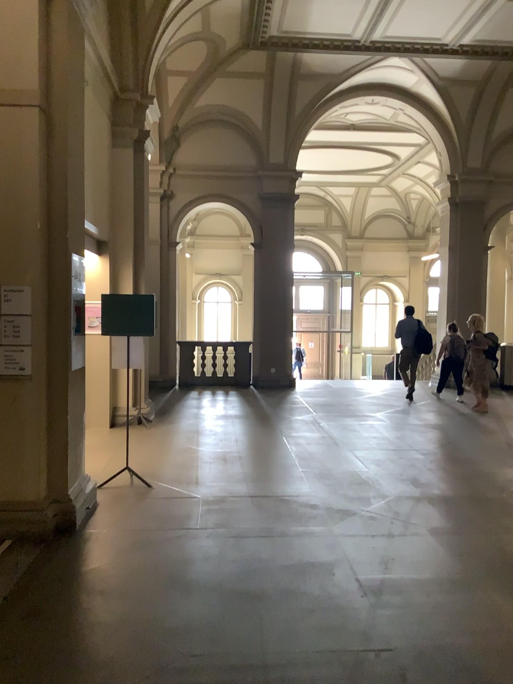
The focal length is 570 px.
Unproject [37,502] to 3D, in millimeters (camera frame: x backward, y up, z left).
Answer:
(-4250, -1256, 1632)

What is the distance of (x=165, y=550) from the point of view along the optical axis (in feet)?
12.7

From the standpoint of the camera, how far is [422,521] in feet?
14.6

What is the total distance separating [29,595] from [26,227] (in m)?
2.45

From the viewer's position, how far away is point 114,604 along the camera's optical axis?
10.4 feet

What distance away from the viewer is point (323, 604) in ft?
10.5

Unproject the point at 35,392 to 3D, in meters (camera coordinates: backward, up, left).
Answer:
(-4.18, -0.43, 1.62)

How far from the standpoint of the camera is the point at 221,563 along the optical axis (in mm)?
3691

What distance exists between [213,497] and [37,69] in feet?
11.9

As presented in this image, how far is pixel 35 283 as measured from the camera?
414 cm

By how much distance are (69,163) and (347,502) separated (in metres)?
3.53

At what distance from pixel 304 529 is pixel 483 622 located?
1511 mm

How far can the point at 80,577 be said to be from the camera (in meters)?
3.47

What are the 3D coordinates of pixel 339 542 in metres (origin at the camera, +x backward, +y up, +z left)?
(-4.06, -1.49, -0.60)

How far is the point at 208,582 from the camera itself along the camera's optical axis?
11.3 ft

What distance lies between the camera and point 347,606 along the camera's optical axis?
126 inches
